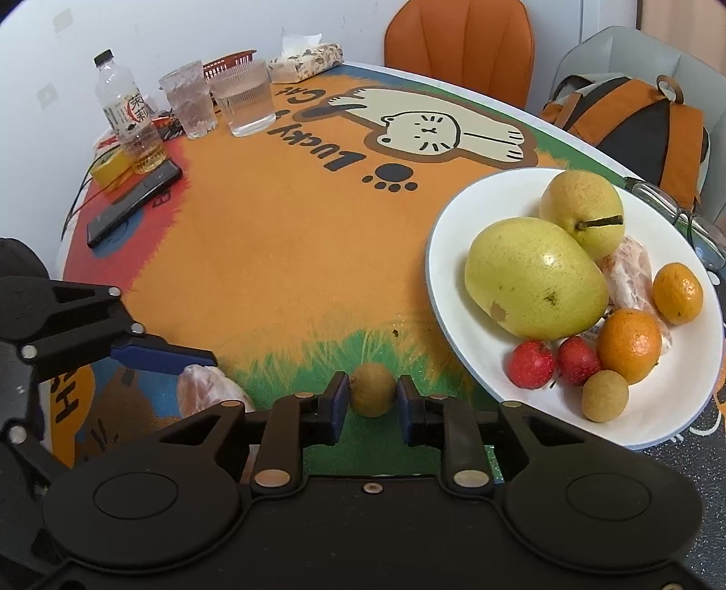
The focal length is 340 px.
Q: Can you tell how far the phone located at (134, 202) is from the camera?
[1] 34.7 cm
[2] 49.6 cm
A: 1
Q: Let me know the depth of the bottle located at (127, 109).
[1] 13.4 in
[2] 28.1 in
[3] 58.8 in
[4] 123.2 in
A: 1
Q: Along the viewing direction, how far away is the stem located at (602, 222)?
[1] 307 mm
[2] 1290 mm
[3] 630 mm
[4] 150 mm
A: 4
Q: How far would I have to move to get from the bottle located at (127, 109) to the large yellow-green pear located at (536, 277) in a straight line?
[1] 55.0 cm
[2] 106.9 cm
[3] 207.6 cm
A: 1
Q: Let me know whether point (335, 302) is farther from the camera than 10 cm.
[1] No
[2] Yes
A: 2
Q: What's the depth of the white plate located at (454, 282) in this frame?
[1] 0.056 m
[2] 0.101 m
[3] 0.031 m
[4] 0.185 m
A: 4
